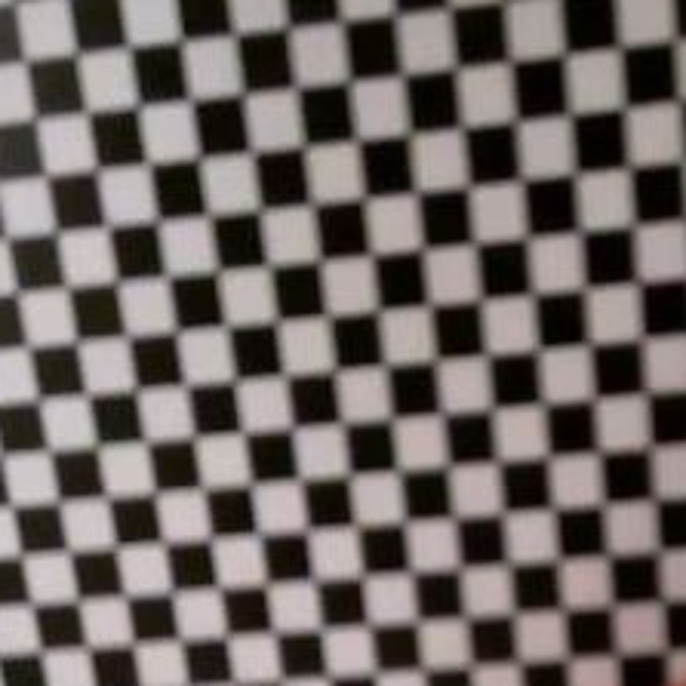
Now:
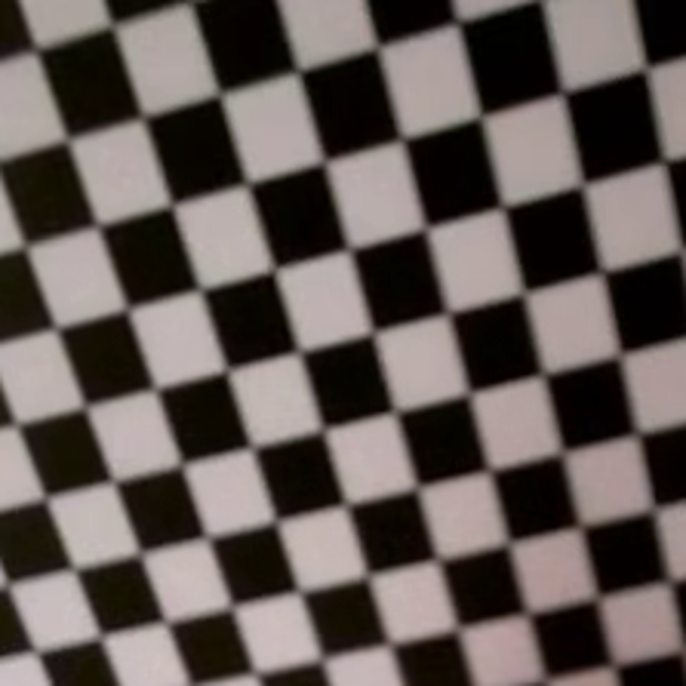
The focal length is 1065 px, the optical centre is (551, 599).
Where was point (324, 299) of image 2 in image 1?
[619, 314]
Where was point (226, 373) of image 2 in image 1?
[542, 353]
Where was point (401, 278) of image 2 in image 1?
[673, 307]
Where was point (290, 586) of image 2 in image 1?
[552, 505]
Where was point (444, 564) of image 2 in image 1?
[662, 504]
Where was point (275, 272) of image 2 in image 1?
[591, 292]
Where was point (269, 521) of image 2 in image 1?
[548, 458]
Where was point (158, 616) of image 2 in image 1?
[455, 514]
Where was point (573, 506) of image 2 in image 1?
out of view
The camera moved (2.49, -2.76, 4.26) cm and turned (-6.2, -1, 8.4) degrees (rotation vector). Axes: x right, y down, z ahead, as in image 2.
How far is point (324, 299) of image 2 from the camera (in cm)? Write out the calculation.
In image 1: (619, 314)
Lens distortion: small
With the camera's turn undone = (619, 314) rotated by (6.2, 1, -8.4) degrees = (588, 178)
Parallax in x = 588 - 324 = 264 px
Pixels from centre = 588 - 551 = 37 px
Depth = (focal length * move right - pixels from centre * move ahead) / parallax = (1065 * 2.49 - 37 * 4.26) / 264 = (2651.85 - 157.62) / 264 = 2494.23 / 264 = 9.4 cm
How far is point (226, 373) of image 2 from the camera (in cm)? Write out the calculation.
In image 1: (542, 353)
Lens distortion: small
With the camera's turn undone = (542, 353) rotated by (6.2, 1, -8.4) degrees = (515, 231)
Parallax in x = 515 - 226 = 289 px
Pixels from centre = 515 - 551 = -36 px
Depth = (focal length * move right - pixels from centre * move ahead) / parallax = (1065 * 2.49 - (-36) * 4.26) / 289 = (2651.85 - (-153.36)) / 289 = 2805.21 / 289 = 9.7 cm
